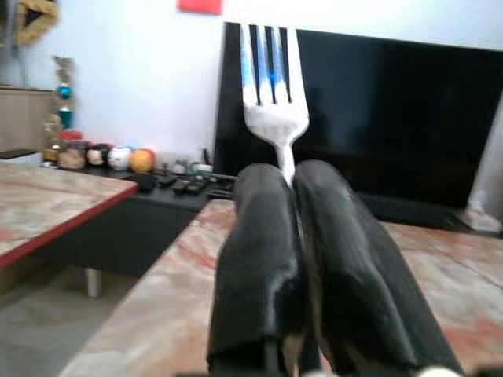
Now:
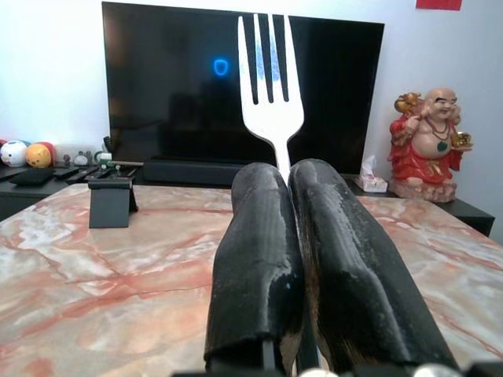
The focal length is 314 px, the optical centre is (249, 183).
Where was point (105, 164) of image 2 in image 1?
[201, 175]
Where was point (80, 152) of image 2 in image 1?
[177, 161]
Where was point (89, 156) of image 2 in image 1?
[186, 166]
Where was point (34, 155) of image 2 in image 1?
[138, 160]
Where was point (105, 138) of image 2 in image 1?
[204, 150]
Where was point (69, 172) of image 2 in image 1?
[171, 180]
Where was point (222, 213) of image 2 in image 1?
hidden
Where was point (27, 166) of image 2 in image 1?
[129, 171]
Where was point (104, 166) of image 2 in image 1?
[200, 177]
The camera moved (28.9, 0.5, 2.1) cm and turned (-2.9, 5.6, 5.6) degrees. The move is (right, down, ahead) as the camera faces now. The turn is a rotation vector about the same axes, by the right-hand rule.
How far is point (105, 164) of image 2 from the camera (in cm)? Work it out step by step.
In image 1: (201, 175)
Lens distortion: small
With the camera's turn undone = (201, 175) rotated by (2.9, -5.6, -5.6) degrees = (168, 165)
Shift in x = 168 - 105 = 63 px
Pixels from centre = 168 - 249 = -81 px
Depth = (focal length * move right - pixels from centre * move ahead) / shift = (314 * 28.9 - (-81) * 2.1) / 63 = (9074.6 - (-170.1)) / 63 = 9244.7 / 63 = 146.7 cm
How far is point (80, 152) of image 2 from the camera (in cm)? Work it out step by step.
In image 1: (177, 161)
Lens distortion: small
With the camera's turn undone = (177, 161) rotated by (2.9, -5.6, -5.6) degrees = (141, 153)
Shift in x = 141 - 80 = 61 px
Pixels from centre = 141 - 249 = -108 px
Depth = (focal length * move right - pixels from centre * move ahead) / shift = (314 * 28.9 - (-108) * 2.1) / 61 = (9074.6 - (-226.8)) / 61 = 9301.4 / 61 = 152.5 cm
